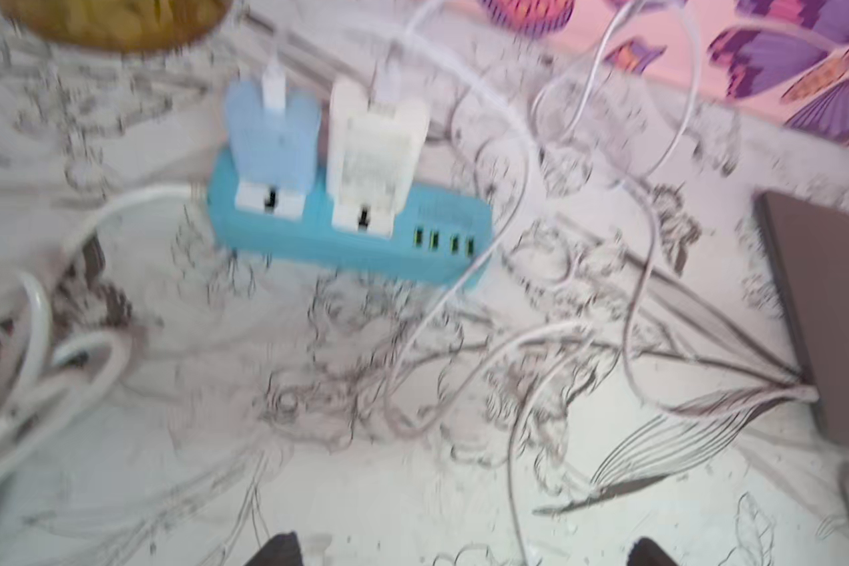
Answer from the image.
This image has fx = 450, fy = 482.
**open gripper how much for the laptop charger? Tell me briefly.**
4 cm, roughly.

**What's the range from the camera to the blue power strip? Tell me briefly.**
It's about 25 cm away.

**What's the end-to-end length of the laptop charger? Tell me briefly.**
It measures roughly 7 cm.

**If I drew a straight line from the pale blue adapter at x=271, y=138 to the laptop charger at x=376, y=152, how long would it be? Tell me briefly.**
Approximately 5 cm.

